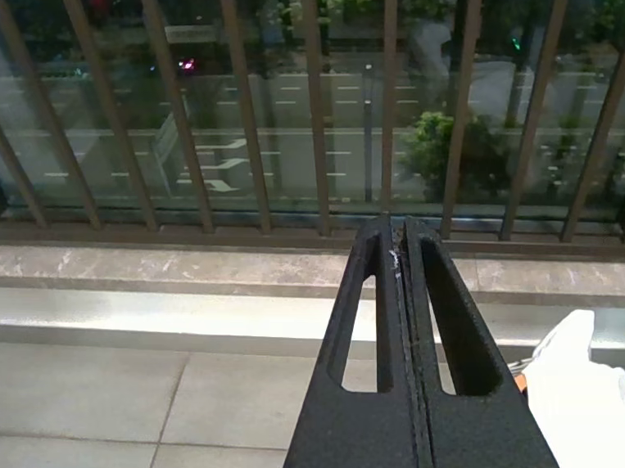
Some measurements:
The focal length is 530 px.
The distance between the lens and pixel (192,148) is 104 centimeters.
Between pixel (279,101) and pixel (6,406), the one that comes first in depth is pixel (279,101).
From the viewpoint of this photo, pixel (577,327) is 85 centimeters away.
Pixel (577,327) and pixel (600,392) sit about 11 centimeters from each other.
